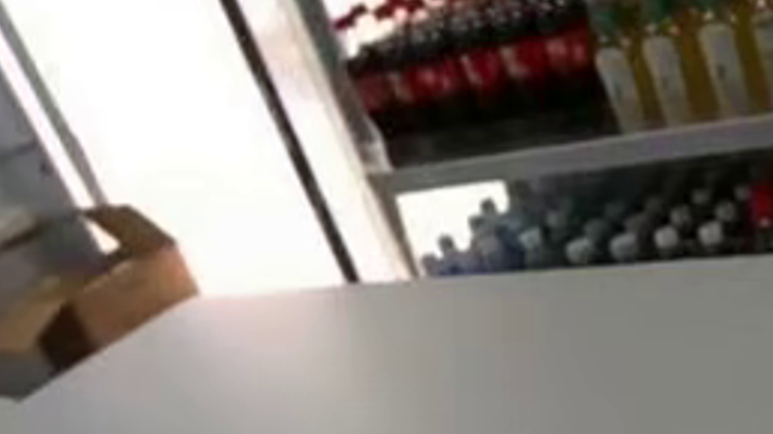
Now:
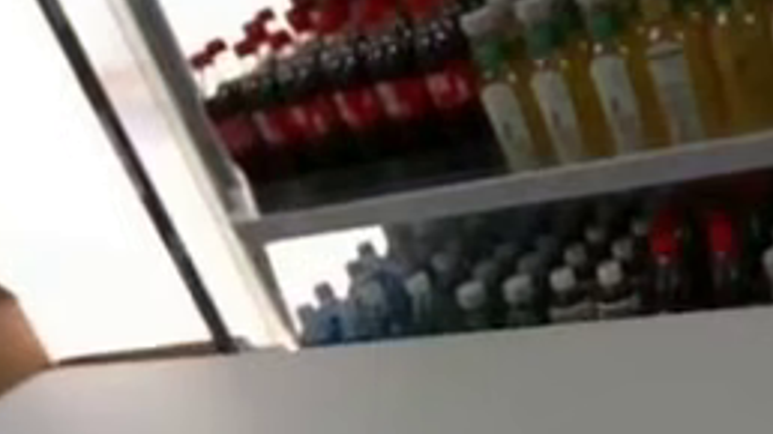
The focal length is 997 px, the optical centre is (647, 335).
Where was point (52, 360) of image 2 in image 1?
[202, 295]
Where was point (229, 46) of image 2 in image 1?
[370, 10]
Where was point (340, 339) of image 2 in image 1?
[452, 275]
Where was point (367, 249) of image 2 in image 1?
[488, 205]
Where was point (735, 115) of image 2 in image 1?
out of view
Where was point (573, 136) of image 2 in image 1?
[681, 99]
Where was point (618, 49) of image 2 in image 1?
[727, 17]
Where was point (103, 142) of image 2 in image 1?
[256, 98]
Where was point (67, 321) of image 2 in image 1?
[217, 263]
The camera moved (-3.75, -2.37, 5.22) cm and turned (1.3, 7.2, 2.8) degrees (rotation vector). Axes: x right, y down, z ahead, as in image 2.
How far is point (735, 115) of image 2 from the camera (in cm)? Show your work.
Match in image 1: out of view, so can't triangulate
Depth by eye ≈ 107.8 cm
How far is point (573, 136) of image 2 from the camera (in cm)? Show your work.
Match in image 1: (681, 99)
Lens distortion: small
With the camera's turn undone = (681, 99) rotated by (-1.3, -7.2, -2.8) degrees = (545, 124)
Parallax in x = 545 − 573 = -28 px
Pixels from centre = 545 − 647 = -102 px
Depth = (focal length × move right − pixels from centre × move ahead) / parallax = (997 × (-3.75) − (-102) × 5.22) / (-28) = (-3738.75 − (-532.44)) / (-28) = -3206.31 / (-28) = 114.5 cm
